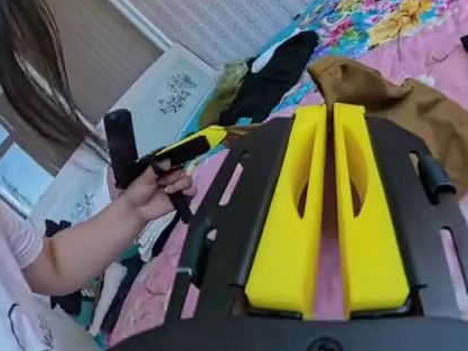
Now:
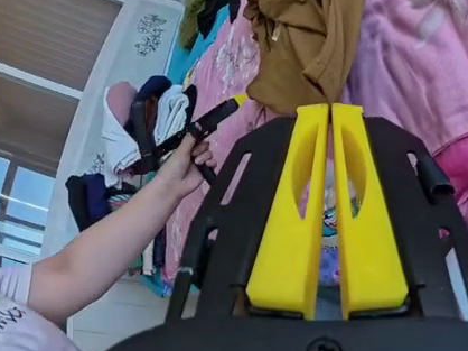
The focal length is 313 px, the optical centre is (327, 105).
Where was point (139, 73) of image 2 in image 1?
[152, 130]
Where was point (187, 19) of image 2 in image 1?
[212, 102]
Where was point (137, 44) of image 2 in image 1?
[161, 100]
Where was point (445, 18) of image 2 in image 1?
out of view
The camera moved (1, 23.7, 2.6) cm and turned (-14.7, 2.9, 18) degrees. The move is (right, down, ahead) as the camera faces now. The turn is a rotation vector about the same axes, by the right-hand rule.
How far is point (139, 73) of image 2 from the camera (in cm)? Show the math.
Match in image 1: (152, 130)
Lens distortion: too large to triangulate
Depth ≈ 164.8 cm
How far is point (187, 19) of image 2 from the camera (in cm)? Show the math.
Match in image 1: (212, 102)
Lens distortion: too large to triangulate
Depth ≈ 147.6 cm
